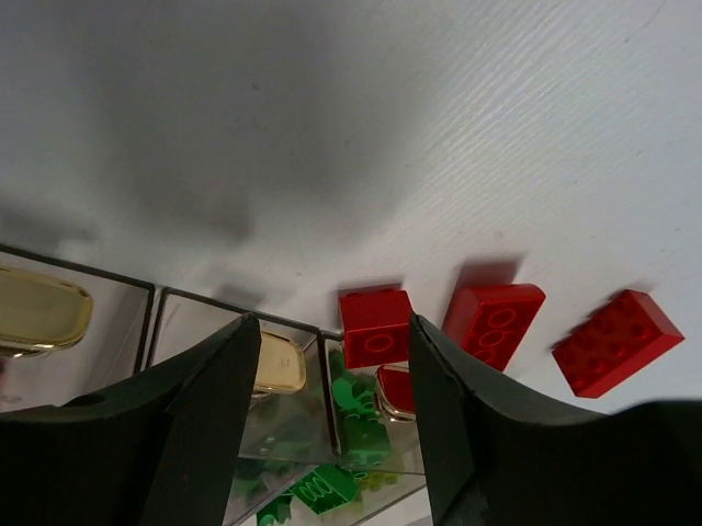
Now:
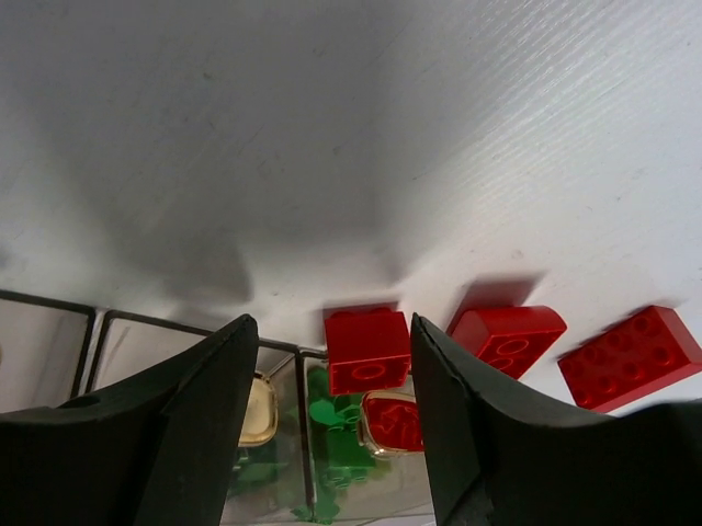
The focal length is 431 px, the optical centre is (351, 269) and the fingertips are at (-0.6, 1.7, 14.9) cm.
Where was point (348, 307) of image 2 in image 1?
[359, 288]
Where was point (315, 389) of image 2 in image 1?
[335, 371]
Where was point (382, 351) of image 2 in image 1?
[390, 323]
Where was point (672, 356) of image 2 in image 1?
[648, 331]
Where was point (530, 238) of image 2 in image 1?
[508, 220]
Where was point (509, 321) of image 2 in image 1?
[497, 294]
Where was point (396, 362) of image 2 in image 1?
[403, 333]
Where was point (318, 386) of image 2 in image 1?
[337, 368]
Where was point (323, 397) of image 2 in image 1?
[341, 376]
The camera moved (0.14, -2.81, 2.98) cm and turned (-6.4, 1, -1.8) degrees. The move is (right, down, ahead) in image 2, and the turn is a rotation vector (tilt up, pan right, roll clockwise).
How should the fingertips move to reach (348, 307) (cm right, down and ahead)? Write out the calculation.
Match in image 1: (359, 288)
Lens distortion: small
Corrected for the turn = (359, 288) rotated by (6.4, -1, 1.8) degrees = (352, 240)
Parallax in y = 240 − 307 = -67 px
Pixels from centre = 240 − 269 = -29 px
Depth = (focal length × move down − pixels from centre × move ahead) / parallax = (431 × (-2.81) − (-29) × 2.98) / (-67) = (-1211.11 − (-86.42)) / (-67) = -1124.69 / (-67) = 16.8 cm
Right of the camera = (x − centre x) × depth / focal length = (348 − 351) × 16.8 / 431 = -0.1 cm
Down from the camera = (y − centre y) × depth / focal length = (307 − 269) × 16.8 / 431 = 1.5 cm
From the fingertips = (right, down, depth) − fingertips = (-0.1, 1.5, 16.8) − (-0.6, 1.7, 14.9) = (0.5, -0.2, 1.9) cm
Between the fingers? maybe
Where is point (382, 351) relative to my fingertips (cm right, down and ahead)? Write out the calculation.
Match in image 1: (390, 323)
Lens distortion: small
Corrected for the turn = (390, 323) rotated by (6.4, -1, 1.8) degrees = (381, 276)
Parallax in y = 276 − 351 = -75 px
Pixels from centre = 276 − 269 = 7 px
Depth = (focal length × move down − pixels from centre × move ahead) / parallax = (431 × (-2.81) − 7 × 2.98) / (-75) = (-1211.11 − 20.86) / (-75) = -1231.97 / (-75) = 16.4 cm
Right of the camera = (x − centre x) × depth / focal length = (382 − 351) × 16.4 / 431 = 1.2 cm
Down from the camera = (y − centre y) × depth / focal length = (351 − 269) × 16.4 / 431 = 3.1 cm
From the fingertips = (right, down, depth) − fingertips = (1.2, 3.1, 16.4) − (-0.6, 1.7, 14.9) = (1.8, 1.4, 1.5) cm
Between the fingers? no
